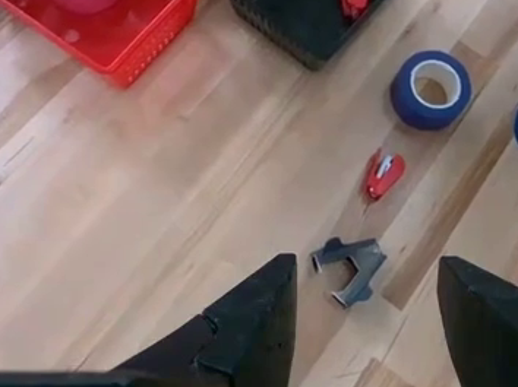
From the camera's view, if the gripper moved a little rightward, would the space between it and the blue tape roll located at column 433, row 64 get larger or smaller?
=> Smaller
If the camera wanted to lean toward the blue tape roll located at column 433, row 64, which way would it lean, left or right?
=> Right
